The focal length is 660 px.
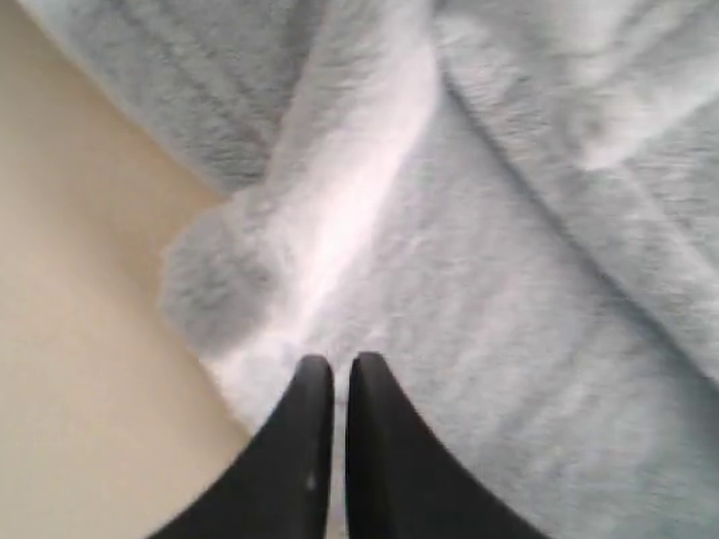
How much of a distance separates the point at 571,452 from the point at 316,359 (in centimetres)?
10.8

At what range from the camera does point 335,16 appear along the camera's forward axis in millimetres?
133

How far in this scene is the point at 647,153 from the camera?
0.176 m

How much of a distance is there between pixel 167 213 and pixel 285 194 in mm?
59

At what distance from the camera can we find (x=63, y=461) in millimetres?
186

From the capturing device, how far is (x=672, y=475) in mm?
192

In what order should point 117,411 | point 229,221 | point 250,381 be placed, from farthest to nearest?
point 117,411 > point 250,381 > point 229,221

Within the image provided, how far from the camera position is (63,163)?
0.559 ft

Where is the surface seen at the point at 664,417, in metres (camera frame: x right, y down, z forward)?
(0.084, 0.041, 0.190)

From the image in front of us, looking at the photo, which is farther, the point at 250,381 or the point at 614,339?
the point at 614,339

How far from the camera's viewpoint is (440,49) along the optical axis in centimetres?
16.5

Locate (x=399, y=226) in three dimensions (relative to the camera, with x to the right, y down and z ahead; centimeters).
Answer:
(1.1, -1.2, 17.7)

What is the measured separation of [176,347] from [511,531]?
0.130 m

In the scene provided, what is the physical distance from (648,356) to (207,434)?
124 millimetres

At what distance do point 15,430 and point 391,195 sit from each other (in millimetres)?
121

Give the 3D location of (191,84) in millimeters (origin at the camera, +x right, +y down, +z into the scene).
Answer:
(-43, -48, 168)

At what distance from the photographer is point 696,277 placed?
0.594 feet

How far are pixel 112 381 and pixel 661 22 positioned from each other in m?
0.167

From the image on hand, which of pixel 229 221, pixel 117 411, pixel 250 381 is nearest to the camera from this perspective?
pixel 229 221

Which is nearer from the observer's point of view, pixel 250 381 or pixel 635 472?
pixel 250 381

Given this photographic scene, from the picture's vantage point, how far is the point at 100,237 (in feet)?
0.574

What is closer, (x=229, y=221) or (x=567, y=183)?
(x=229, y=221)

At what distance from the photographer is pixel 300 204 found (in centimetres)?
13.0
